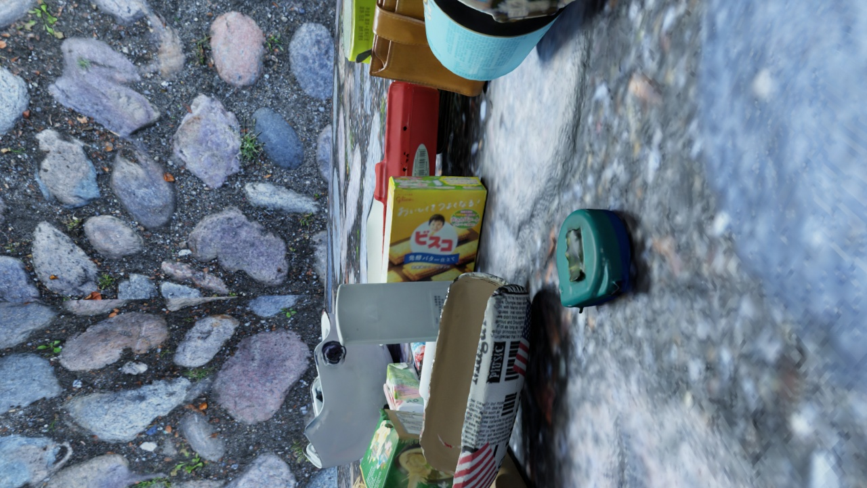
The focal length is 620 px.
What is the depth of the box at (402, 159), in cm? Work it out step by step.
Opposite edges: (396, 80), (383, 229)
Physical span ≈ 16.2 cm
Span in the image = √((396 − 383)² + (229 − 80)²) = 150 px
Depth = focal length × physical span ÷ span in the image = 620 × 16.2 ÷ 150 = 67.0 cm
